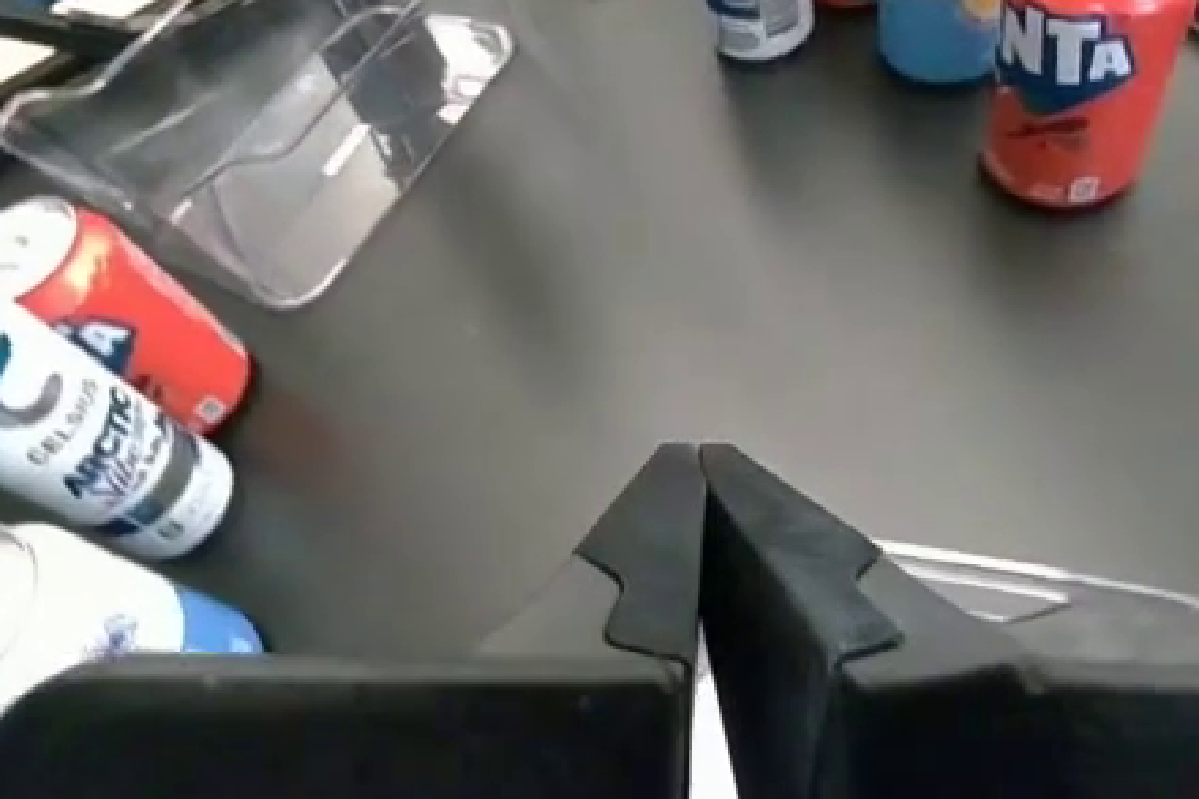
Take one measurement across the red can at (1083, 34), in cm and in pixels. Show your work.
Actual span ≈ 6.4 cm
Opposite edges: (1004, 7), (1172, 65)
Apparent span = √((1172 − 1004)² + (65 − 7)²) = 178 px
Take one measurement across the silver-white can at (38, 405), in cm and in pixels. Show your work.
Actual span ≈ 5.5 cm
Opposite edges: (0, 482), (69, 343)
Apparent span = √((69 − 0)² + (482 − 343)²) = 155 px
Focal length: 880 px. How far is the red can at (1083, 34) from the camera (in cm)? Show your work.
Distance = focal length × actual span ÷ apparent span = 880 × 6.4 ÷ 178 = 31.6 cm
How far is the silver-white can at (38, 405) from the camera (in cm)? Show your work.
Distance = focal length × actual span ÷ apparent span = 880 × 5.5 ÷ 155 = 31.2 cm
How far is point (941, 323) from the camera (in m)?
0.373
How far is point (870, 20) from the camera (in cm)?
48.5
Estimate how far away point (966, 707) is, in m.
0.042
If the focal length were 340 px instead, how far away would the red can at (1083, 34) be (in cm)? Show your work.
Distance = focal length × actual span ÷ apparent span = 340 × 6.4 ÷ 178 = 12.2 cm
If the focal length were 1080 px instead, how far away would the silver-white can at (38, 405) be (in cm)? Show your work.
Distance = focal length × actual span ÷ apparent span = 1080 × 5.5 ÷ 155 = 38.3 cm
